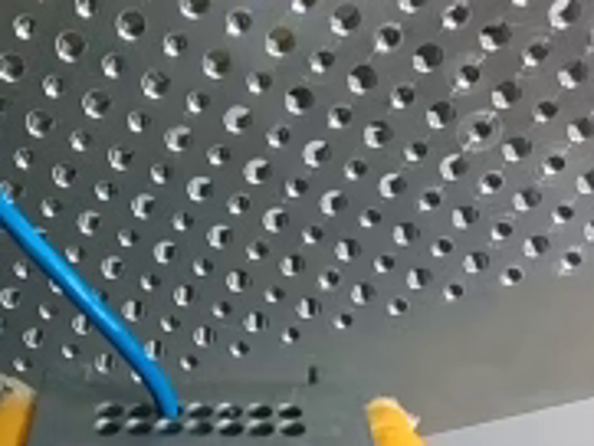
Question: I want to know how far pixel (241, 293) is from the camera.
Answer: 0.352 m.

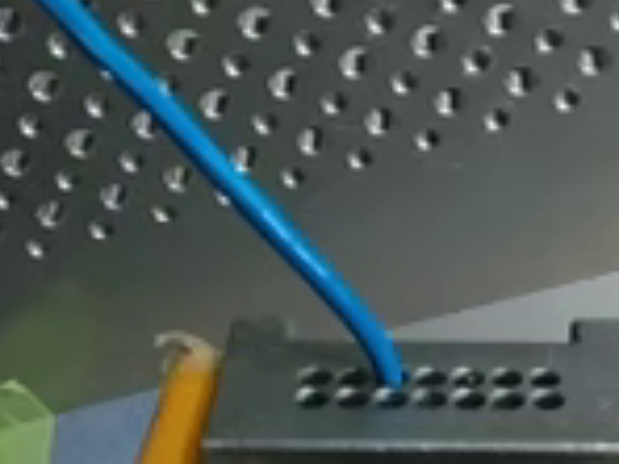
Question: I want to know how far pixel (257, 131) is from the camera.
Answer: 0.348 m.

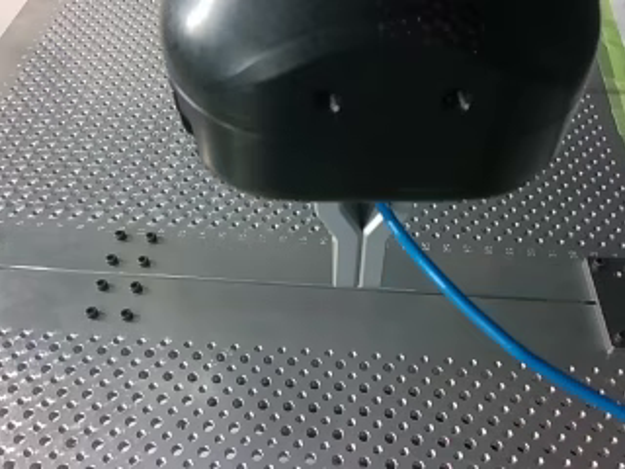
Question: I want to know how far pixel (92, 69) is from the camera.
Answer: 0.761 m.

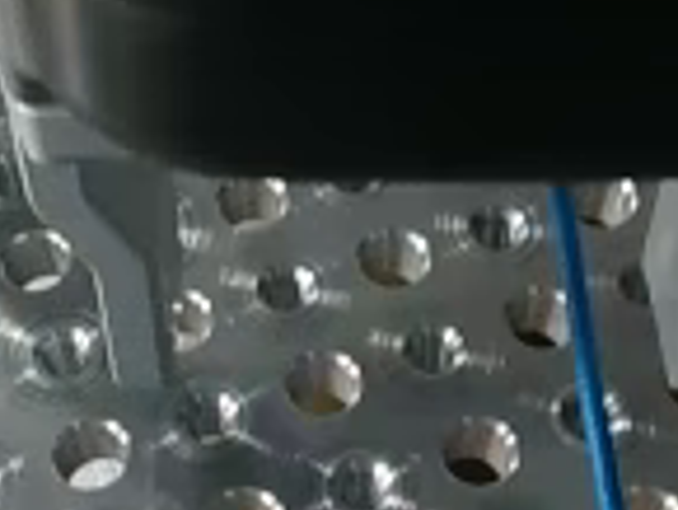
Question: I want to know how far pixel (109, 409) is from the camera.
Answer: 0.166 m.

